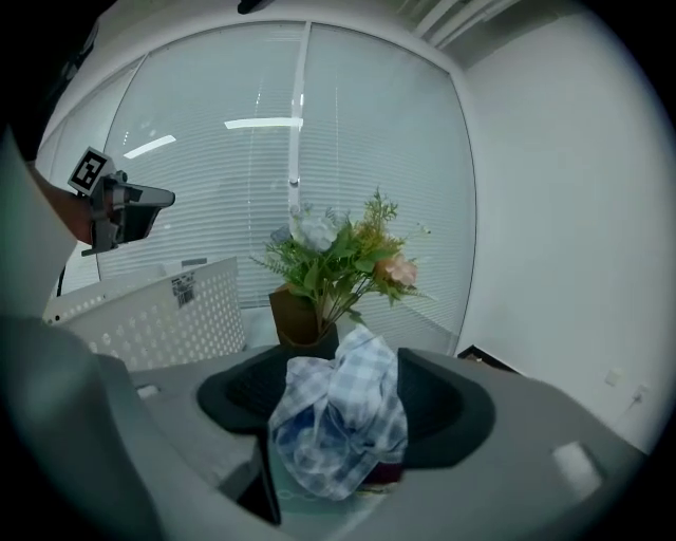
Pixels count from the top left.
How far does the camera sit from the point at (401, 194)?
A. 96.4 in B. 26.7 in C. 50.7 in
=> B
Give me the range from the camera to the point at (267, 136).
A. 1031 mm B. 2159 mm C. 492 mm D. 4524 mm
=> C
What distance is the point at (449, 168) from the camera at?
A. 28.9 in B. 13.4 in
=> A
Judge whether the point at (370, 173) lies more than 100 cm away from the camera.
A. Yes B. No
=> B
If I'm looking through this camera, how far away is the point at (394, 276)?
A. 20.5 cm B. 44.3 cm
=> A
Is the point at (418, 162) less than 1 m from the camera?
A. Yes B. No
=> A
